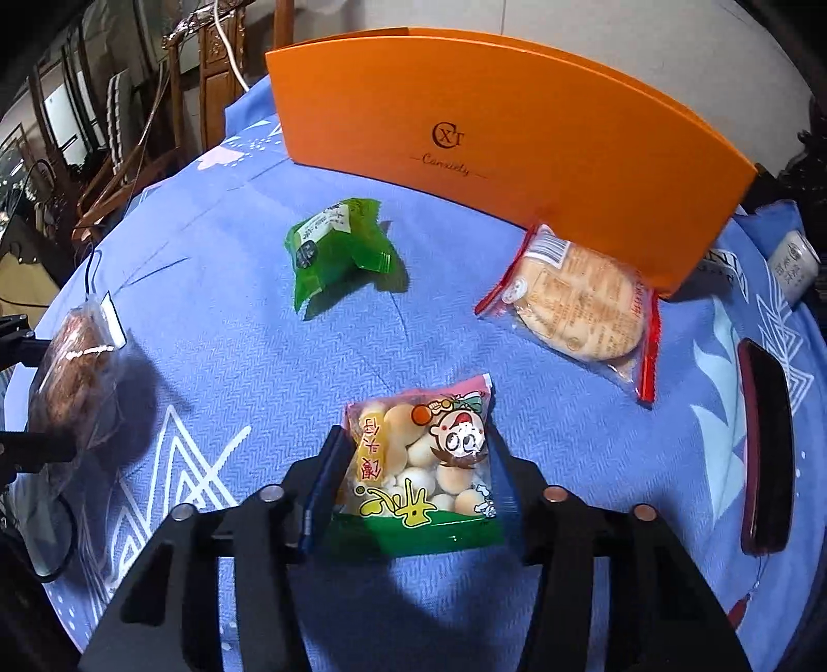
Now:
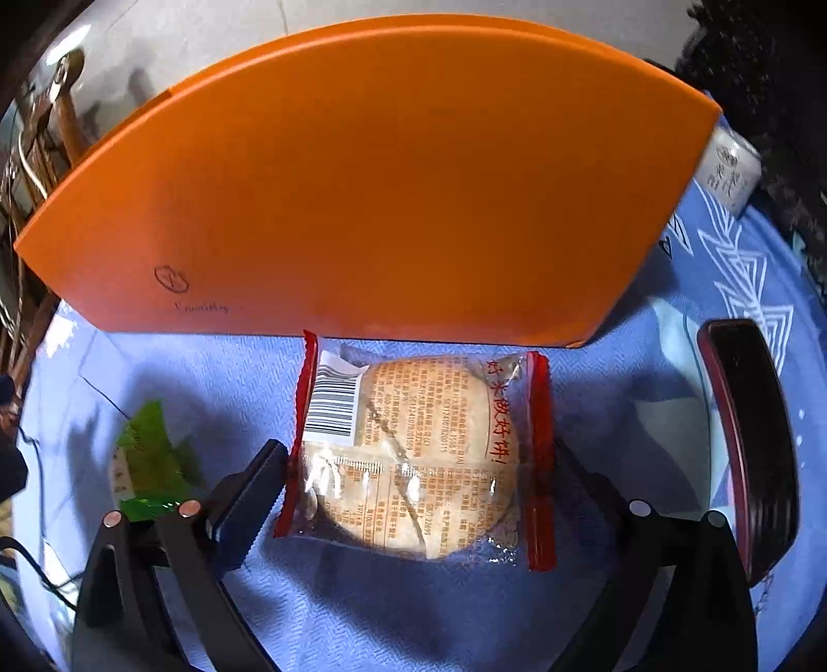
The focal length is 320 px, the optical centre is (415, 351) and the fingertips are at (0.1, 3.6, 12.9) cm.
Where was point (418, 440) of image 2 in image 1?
[594, 284]
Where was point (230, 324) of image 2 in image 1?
[452, 189]
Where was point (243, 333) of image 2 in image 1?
[456, 201]
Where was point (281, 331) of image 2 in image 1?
[494, 210]
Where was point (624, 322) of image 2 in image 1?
[695, 300]
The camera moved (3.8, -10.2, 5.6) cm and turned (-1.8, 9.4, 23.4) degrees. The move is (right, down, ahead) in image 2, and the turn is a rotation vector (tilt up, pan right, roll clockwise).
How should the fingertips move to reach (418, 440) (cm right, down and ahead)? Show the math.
Match in image 1: (594, 284)
Lens distortion: too large to triangulate
Estimated depth ≈ 10.4 cm
Right of the camera = (x - centre x) × depth / focal length = (418 - 415) × 10.4 / 320 = 0.1 cm
Down from the camera = (y - centre y) × depth / focal length = (440 - 351) × 10.4 / 320 = 2.9 cm
Offset = (right, down, depth) - fingertips = (0.1, 2.9, 10.4) - (0.1, 3.6, 12.9) = (0.0, -0.7, -2.5) cm
Would closing now pinch that exact spot? maybe
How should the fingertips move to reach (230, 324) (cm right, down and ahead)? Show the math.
Match in image 1: (452, 189)
Lens distortion: too large to triangulate
Estimated depth ≈ 13.8 cm
Right of the camera ≈ -9.1 cm
Down from the camera ≈ -1.3 cm
Offset = (right, down, depth) - fingertips = (-9.1, -1.3, 13.8) - (0.1, 3.6, 12.9) = (-9.2, -4.9, 0.9) cm
Would closing now pinch that exact spot? no
